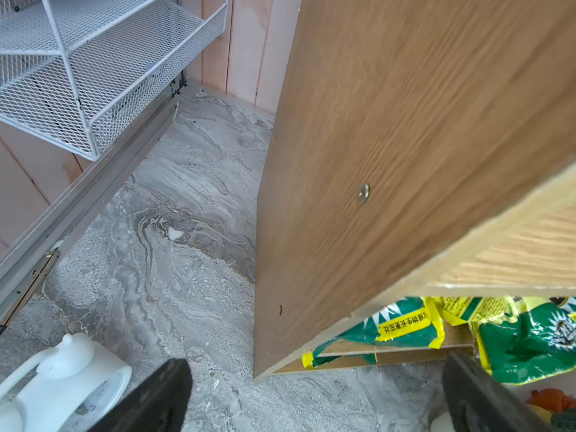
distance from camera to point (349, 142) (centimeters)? It's about 12.8 centimeters away.
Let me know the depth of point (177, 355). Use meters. Maybe 0.338 meters.
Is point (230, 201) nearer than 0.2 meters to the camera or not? no
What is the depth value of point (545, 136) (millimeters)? The depth is 44 millimeters.
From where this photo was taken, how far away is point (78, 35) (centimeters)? I'd say 22.7 centimeters.
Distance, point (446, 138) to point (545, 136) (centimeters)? Around 2.4 centimeters, point to point.
